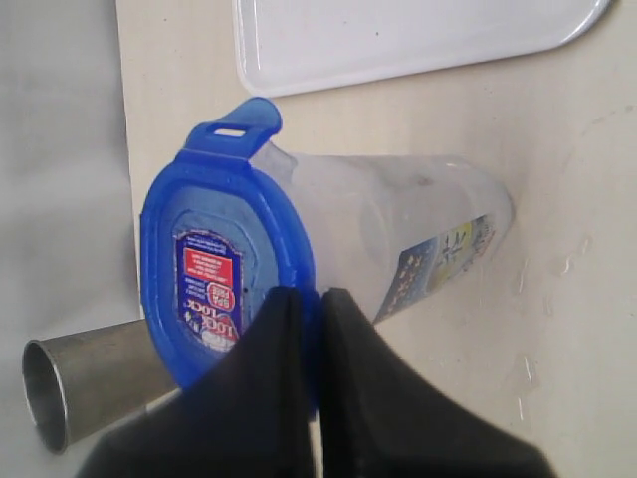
1. i need the depth for the point at x=540, y=64
Answer in inches. Format: JSON
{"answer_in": 9.4}
2. what depth is the point at x=41, y=232 at
Answer in inches. Format: JSON
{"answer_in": 19.5}
3. Say the depth of the point at x=281, y=294. Answer in inches. Format: JSON
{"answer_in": 4.4}
4. Where along the depth axis is the point at x=103, y=140, counting from the camera? Answer in inches. Format: JSON
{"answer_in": 21.0}
